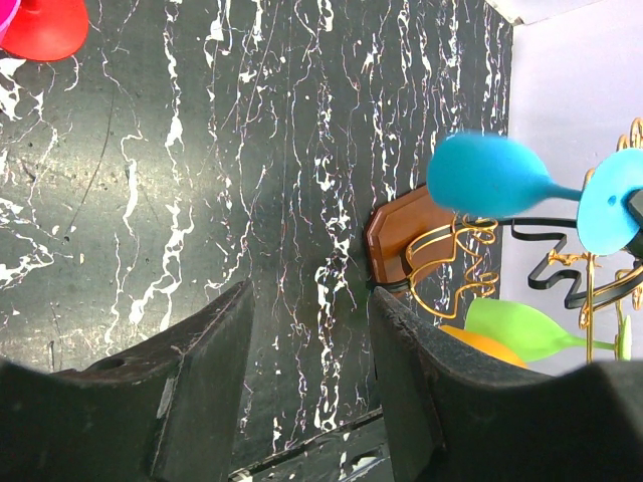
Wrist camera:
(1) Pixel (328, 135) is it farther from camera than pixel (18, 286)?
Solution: Yes
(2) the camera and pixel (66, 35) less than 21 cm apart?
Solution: No
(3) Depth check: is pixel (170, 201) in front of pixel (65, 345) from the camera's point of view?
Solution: No
